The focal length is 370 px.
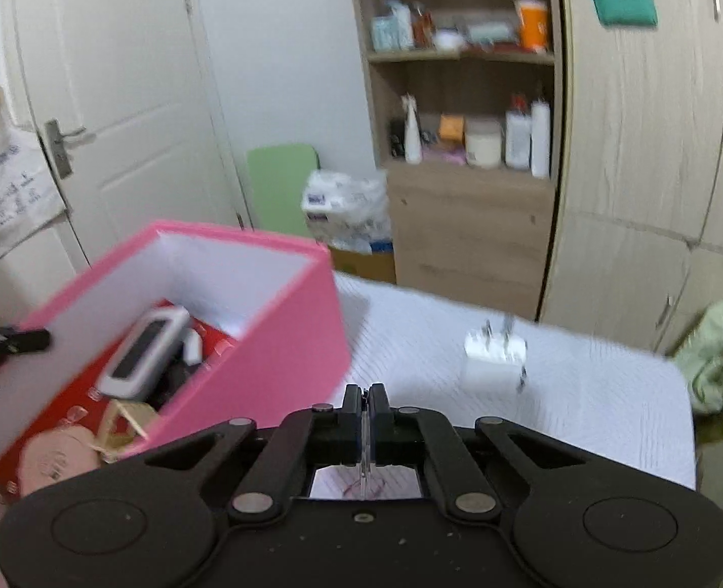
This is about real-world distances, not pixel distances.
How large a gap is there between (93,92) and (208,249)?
1.15m

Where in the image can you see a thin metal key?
(365, 454)

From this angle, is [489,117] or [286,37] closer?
[489,117]

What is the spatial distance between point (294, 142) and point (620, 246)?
3.951 ft

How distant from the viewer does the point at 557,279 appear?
34.74 inches

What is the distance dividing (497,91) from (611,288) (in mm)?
631

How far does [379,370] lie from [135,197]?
4.149ft

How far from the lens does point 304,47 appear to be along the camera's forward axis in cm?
114.2

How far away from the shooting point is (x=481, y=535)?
0.05m

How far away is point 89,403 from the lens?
9.40 inches

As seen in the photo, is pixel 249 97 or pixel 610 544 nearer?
pixel 610 544

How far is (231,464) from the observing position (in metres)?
0.07

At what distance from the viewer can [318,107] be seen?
127.7 cm

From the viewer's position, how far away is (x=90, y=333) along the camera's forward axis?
266mm

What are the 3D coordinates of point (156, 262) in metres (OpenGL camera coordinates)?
(-0.194, 0.032, -0.321)

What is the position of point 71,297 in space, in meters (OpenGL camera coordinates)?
(-0.239, 0.000, -0.245)

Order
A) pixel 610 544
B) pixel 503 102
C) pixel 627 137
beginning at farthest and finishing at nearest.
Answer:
1. pixel 503 102
2. pixel 627 137
3. pixel 610 544

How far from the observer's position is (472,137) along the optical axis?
870 millimetres
